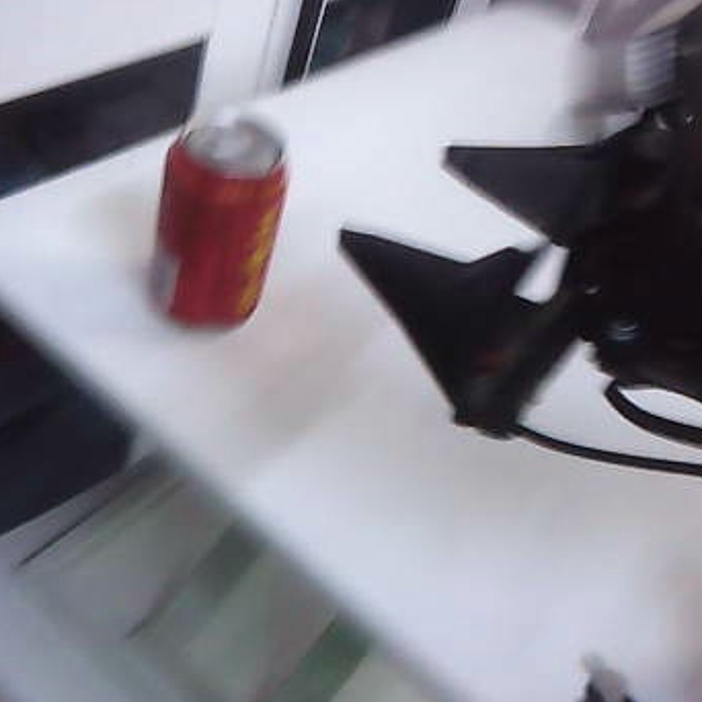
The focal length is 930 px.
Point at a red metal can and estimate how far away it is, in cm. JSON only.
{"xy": [222, 183], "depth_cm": 45.6}
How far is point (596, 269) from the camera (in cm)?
31.2
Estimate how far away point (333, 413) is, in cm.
50.6
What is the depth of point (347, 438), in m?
0.496
